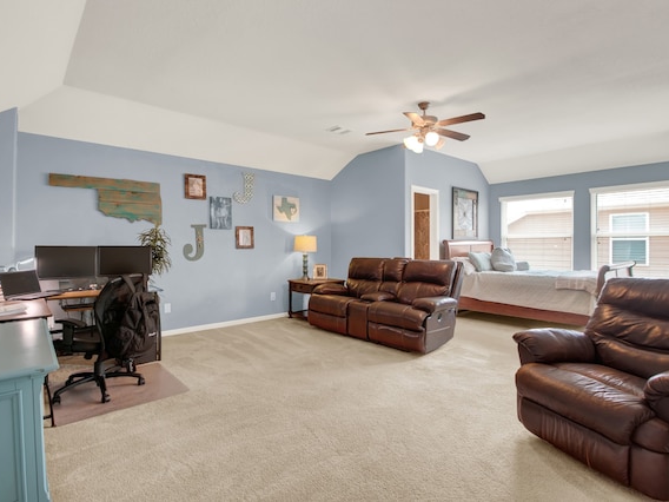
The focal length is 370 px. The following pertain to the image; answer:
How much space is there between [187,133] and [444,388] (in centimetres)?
409

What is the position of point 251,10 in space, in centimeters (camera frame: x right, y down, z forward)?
(-53, -154, 237)

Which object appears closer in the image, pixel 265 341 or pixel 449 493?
pixel 449 493

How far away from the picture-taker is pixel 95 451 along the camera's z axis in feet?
7.03

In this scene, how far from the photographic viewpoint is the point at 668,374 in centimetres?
161

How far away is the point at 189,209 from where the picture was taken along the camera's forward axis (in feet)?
16.5

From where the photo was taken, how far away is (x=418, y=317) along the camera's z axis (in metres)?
3.79

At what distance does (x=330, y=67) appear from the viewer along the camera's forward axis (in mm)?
3163

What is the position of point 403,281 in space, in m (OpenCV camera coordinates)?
(0.88, 0.38, 4.70)

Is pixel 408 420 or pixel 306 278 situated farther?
pixel 306 278

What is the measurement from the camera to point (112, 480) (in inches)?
74.0

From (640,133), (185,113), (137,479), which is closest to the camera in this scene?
(137,479)

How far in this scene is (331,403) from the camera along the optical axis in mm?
2713

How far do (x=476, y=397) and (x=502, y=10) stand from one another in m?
2.69

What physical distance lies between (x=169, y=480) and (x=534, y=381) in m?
1.99

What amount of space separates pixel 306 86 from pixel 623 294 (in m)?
3.08

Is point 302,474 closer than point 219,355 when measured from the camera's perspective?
Yes

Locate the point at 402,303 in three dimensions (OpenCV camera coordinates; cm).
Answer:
(82, 64, 447)

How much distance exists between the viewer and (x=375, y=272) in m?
4.97

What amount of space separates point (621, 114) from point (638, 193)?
213 cm

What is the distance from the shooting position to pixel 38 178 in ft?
13.1

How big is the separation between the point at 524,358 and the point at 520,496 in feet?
2.64

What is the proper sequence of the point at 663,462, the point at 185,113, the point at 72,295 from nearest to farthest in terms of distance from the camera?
the point at 663,462
the point at 72,295
the point at 185,113
